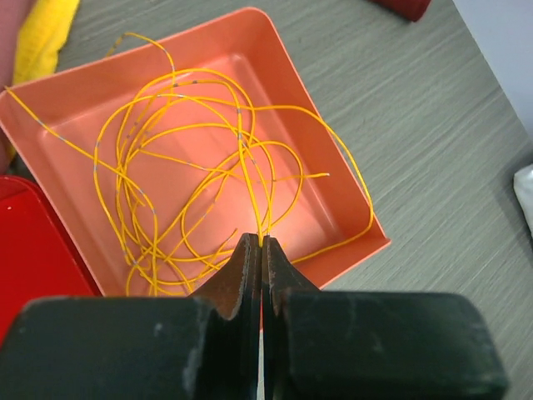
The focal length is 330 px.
The red tray at 42,264 stays where it is. Does the orange tray at 239,45 need to be moved left or right to reach it?
=> Left
Which vertical direction in the frame gets the orange tray at 239,45 over to the red tray at 42,264?
=> Down
